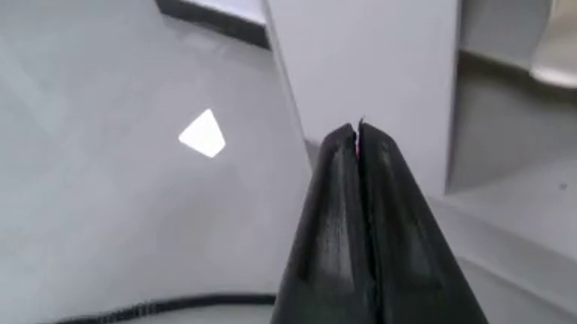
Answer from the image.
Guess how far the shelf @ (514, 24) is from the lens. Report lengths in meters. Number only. 0.634
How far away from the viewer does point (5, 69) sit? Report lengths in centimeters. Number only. 163.8
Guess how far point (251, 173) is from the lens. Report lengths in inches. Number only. 45.7
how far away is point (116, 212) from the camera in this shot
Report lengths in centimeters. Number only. 118.3
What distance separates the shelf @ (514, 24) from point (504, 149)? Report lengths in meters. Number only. 0.247
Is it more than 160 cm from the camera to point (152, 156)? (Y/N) N.
